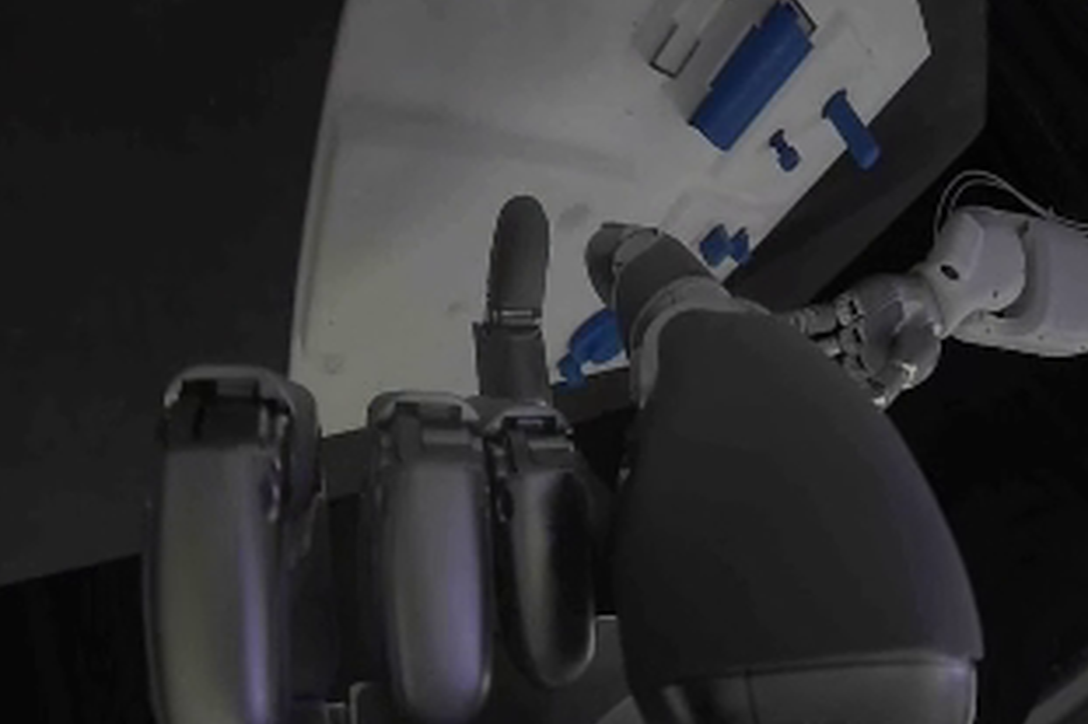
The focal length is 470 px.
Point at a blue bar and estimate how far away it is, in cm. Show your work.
Position in the image: (760, 64)
Edges: (705, 132), (799, 19)
Size in the image = sqrt((799 - 705)^2 + (132 - 19)^2) = 147 px
Actual size: about 5.9 cm
Depth = focal length * actual size / size in the image = 470 * 5.9 / 147 = 18.9 cm
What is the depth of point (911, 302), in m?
0.382
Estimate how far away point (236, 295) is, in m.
0.170
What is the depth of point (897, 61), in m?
0.282
